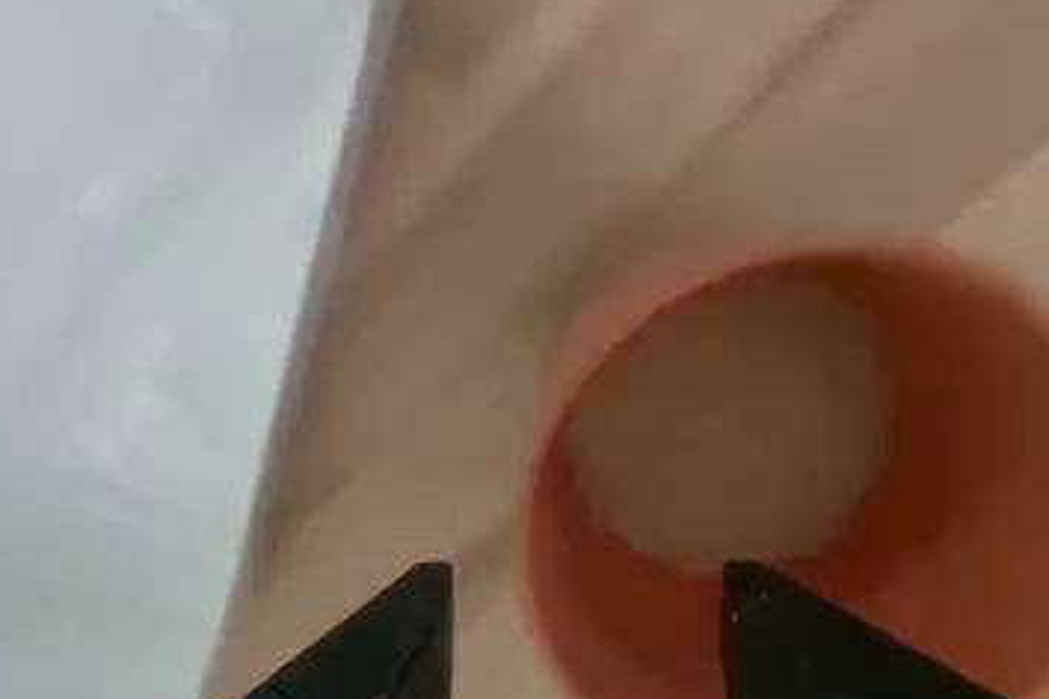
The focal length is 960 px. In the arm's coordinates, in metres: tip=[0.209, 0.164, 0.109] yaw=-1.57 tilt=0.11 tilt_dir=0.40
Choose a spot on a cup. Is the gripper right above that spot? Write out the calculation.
Cup: at (813, 481)
Going straight down, the gripper lands at: (563, 386)
Gap right in the image ≈ 0.060 m
Gap up in the image ≈ -0.023 m
Image right, in the arm's axes = (cos(yaw), sin(yaw)) = (cos(-1.57), sin(-1.57)) = (0.001, -1.000)
Image up, in the arm's axes = (-sin(yaw), cos(yaw)) = (1.000, 0.001)
Move = gap right × image right + gap up × image up = 0.060 × (0.001, -1.000) + (-0.023) × (1.000, 0.001) = (-0.023, -0.060) m
New position = tip + move = (0.209, 0.164) + (-0.023, -0.060) = (0.186, 0.104) m
Length of the move = √((-0.023)² + (-0.060)²) = 0.064 m
Lined up (within 0.02 m)? 0.064 ≥ 0.02, so no
